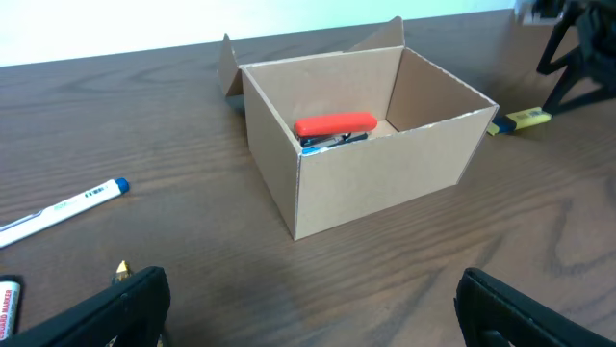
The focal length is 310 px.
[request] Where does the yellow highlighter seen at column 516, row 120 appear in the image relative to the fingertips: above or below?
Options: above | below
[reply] above
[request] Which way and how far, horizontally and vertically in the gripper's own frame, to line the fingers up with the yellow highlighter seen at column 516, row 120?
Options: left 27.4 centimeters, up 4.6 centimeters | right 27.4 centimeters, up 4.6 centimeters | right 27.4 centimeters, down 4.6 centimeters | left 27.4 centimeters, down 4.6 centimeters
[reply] right 27.4 centimeters, down 4.6 centimeters
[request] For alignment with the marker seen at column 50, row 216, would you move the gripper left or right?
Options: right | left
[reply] left
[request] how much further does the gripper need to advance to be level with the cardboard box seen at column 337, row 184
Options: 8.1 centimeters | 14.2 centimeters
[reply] 14.2 centimeters
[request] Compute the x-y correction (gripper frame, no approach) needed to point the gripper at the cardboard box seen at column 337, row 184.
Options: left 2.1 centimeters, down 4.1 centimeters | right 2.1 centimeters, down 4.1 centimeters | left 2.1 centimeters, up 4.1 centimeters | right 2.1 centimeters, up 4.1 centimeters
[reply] right 2.1 centimeters, down 4.1 centimeters
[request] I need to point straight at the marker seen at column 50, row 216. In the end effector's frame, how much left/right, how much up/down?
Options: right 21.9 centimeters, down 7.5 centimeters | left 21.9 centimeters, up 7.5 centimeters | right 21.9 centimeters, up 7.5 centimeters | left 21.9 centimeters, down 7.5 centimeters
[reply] left 21.9 centimeters, down 7.5 centimeters
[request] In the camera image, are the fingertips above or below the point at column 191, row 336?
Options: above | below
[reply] above
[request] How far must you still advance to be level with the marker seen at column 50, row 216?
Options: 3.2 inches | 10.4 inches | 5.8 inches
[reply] 5.8 inches
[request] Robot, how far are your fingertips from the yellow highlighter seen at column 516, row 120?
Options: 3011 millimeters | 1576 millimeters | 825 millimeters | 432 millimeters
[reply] 432 millimeters
